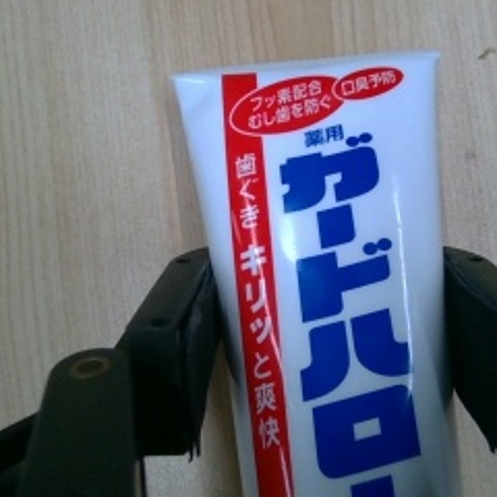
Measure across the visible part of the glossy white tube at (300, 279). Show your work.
Actual size ≈ 4.0 cm
Endpoints: (217, 283), (441, 273)
Size in pixels = √((441 - 217)² + (283 - 273)²) = 224 px
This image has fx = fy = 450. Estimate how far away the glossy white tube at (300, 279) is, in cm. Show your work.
Distance from the camera = focal length × actual size / size in pixels = 450 × 4.0 / 224 = 8.0 cm
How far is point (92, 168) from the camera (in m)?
0.111
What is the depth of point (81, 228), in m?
0.110
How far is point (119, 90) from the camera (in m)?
0.113
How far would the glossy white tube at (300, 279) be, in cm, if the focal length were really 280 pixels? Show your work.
Distance from the camera = focal length × actual size / size in pixels = 280 × 4.0 / 224 = 5.0 cm
